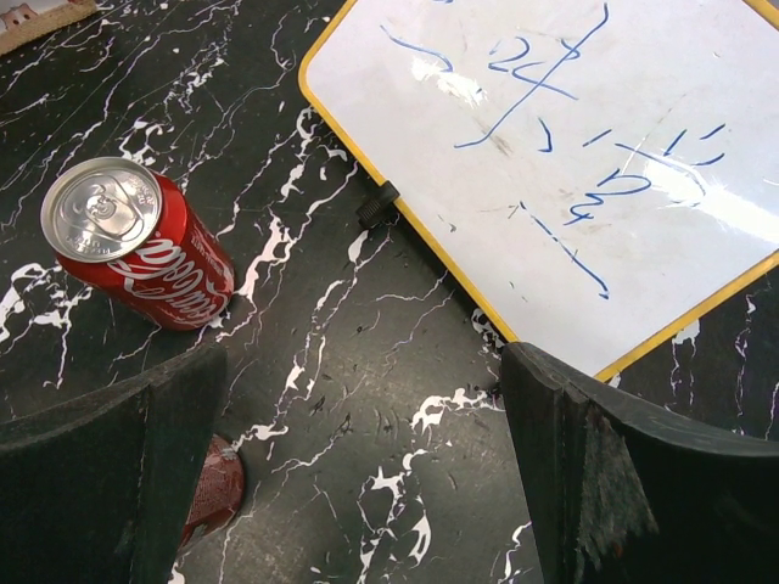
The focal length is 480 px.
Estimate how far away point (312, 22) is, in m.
0.400
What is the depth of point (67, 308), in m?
0.318
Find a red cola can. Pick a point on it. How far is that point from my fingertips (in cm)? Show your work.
Where the fingertips would meet: pixel (364, 350), depth ≈ 14.9 cm
Red cola can: pixel (123, 230), depth ≈ 21.5 cm
Forward = object depth − fingertip depth = 21.5 − 14.9 = 6.6 cm
Right of the fingertips ≈ -11.3 cm
Down from the fingertips ≈ -4.7 cm
Straight-line distance = √(forward² + right² + down²) = √(6.6² + (-11.3)² + (-4.7)²) = 13.9 cm
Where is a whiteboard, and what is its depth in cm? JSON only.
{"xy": [577, 149], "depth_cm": 27.6}
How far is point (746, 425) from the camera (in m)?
0.318
